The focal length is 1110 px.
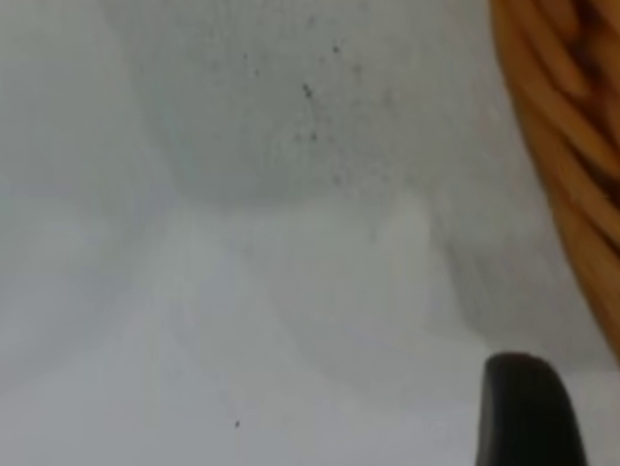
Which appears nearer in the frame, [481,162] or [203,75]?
[203,75]

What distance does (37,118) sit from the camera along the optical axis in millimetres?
211

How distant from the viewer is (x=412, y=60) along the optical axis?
0.728ft

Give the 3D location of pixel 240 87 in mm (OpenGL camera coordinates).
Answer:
(-14, 29, -217)

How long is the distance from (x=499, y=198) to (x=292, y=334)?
5.4 cm

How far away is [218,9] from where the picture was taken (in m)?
0.210

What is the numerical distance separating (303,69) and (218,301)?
5.3 centimetres

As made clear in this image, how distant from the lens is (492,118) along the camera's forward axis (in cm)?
23.1

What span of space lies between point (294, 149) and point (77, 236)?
0.154 ft

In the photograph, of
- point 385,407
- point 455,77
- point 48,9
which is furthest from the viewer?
point 385,407

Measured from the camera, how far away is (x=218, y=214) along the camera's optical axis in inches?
8.94

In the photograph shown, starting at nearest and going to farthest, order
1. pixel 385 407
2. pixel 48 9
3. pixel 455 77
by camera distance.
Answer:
1. pixel 48 9
2. pixel 455 77
3. pixel 385 407

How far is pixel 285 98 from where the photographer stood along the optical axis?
22.0 cm

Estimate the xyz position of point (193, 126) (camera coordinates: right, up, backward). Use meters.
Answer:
(-0.023, 0.021, -0.218)

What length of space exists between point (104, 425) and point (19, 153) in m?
0.065

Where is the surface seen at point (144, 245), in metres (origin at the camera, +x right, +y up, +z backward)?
(-0.034, -0.003, -0.227)

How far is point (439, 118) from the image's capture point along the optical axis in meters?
0.228

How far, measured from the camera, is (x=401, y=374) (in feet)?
0.831

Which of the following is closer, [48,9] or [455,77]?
[48,9]

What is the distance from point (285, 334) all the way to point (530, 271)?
0.186 ft

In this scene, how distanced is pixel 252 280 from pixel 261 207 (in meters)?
0.017

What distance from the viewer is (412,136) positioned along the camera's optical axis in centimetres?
22.9
